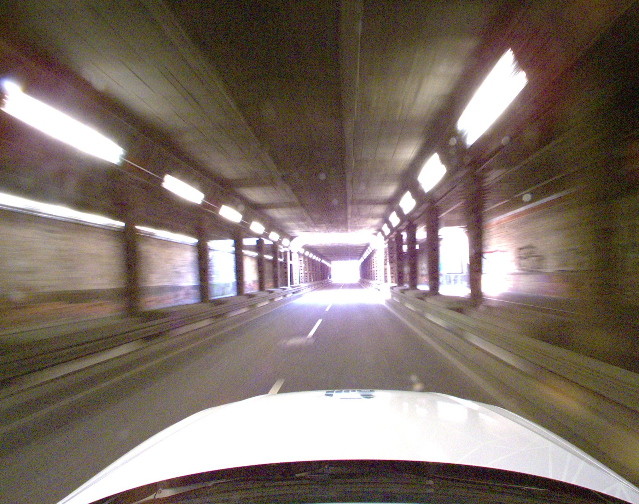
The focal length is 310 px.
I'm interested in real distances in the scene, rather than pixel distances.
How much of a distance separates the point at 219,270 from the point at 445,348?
23.7 meters

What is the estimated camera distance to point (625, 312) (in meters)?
2.95

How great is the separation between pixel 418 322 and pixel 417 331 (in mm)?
474

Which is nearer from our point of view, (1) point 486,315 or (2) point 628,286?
(2) point 628,286

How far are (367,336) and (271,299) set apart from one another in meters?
11.5

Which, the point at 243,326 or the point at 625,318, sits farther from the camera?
the point at 243,326

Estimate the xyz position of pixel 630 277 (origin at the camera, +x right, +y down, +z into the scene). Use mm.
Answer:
(3348, 265, 2985)

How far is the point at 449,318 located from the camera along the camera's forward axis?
22.2 feet

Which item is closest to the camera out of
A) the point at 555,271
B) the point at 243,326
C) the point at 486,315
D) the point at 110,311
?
the point at 486,315

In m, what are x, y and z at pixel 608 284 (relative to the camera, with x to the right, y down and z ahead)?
(3.26, 0.35, 3.14)

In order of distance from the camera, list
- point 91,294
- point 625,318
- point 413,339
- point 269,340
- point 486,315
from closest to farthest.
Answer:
point 625,318 < point 486,315 < point 413,339 < point 269,340 < point 91,294

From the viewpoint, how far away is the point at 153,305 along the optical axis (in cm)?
1769

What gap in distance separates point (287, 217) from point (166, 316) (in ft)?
31.6

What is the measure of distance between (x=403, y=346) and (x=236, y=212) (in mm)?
8997

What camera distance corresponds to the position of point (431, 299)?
27.9 ft

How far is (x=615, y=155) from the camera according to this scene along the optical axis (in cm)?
306

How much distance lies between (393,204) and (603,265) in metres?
11.5

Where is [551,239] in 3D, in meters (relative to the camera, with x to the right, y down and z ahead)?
(10.27, -0.54, 12.70)

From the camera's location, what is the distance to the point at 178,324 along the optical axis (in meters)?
8.00

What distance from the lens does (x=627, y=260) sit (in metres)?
2.99

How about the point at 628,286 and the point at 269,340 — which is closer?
the point at 628,286

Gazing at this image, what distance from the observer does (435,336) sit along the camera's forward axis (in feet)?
21.7

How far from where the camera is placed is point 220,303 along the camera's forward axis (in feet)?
37.3
